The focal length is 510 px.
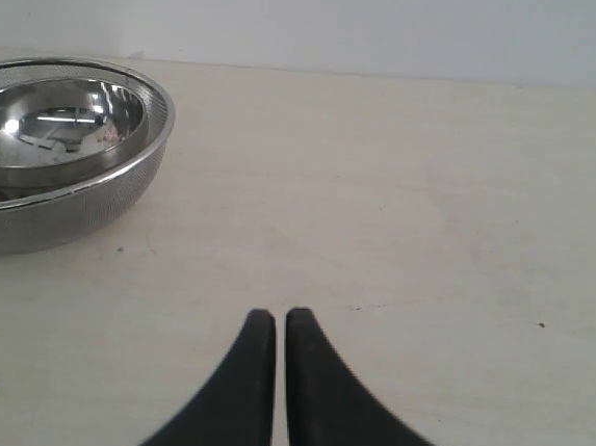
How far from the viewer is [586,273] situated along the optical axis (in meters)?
0.38

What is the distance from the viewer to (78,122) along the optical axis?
0.42m

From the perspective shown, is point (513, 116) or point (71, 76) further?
point (513, 116)

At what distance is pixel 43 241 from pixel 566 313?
1.131ft

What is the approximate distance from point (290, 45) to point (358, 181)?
0.26m

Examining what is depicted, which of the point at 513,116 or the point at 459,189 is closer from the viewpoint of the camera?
the point at 459,189

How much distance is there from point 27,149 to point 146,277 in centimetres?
15.4

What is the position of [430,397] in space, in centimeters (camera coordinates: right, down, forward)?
(7.3, 9.6, 28.9)

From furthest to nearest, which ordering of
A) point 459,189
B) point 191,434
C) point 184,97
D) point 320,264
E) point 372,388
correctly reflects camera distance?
point 184,97
point 459,189
point 320,264
point 372,388
point 191,434

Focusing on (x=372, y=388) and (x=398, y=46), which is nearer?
(x=372, y=388)

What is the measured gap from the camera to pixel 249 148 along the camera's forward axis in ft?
1.61

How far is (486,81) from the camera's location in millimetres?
654

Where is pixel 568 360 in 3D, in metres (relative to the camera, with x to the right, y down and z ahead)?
(0.162, 0.082, 0.318)

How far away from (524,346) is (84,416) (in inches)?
10.07

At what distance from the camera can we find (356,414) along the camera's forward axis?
0.07 m

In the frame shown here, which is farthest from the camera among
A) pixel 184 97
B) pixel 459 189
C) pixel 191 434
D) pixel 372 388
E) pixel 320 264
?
pixel 184 97

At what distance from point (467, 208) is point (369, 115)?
0.579ft

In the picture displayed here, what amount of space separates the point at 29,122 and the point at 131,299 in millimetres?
195

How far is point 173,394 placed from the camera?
0.28 metres

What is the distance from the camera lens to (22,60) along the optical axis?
0.44 m

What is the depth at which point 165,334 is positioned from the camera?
310mm

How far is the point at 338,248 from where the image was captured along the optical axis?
383mm

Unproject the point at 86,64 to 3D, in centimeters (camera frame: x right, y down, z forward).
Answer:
(-18.6, -13.9, 44.4)
